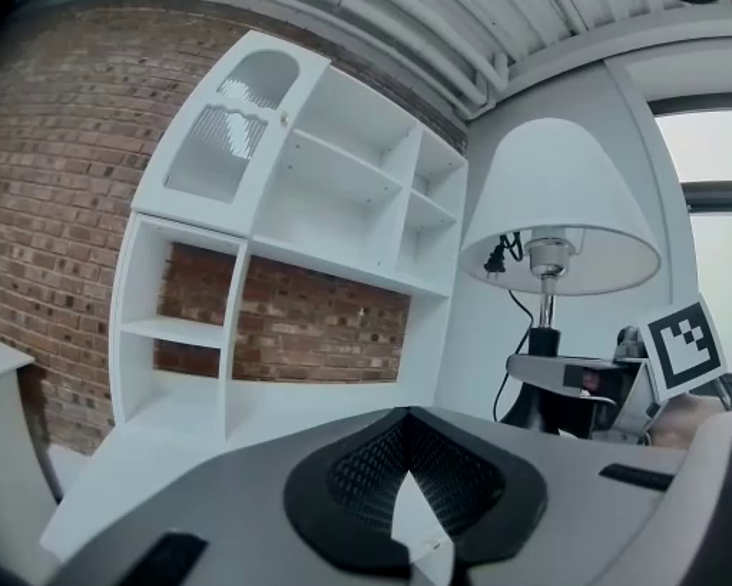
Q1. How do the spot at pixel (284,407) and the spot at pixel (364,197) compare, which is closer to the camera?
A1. the spot at pixel (284,407)

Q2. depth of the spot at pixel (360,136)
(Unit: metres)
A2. approximately 0.852 m

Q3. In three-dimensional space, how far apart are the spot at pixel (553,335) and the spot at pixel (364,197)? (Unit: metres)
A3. approximately 0.794 m

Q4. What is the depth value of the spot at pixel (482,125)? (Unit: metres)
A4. approximately 1.231 m

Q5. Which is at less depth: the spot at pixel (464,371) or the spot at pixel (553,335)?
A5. the spot at pixel (553,335)

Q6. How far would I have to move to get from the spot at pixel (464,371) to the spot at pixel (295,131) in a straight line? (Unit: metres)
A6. approximately 1.216 m

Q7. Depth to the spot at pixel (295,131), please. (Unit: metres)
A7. approximately 0.523 m

